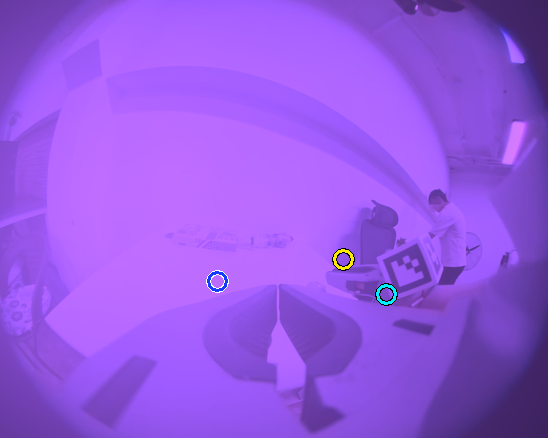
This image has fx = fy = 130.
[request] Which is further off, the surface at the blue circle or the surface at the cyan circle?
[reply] surface at the blue circle
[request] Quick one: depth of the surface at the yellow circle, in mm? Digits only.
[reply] 932
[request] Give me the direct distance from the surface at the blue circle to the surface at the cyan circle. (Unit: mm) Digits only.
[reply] 365
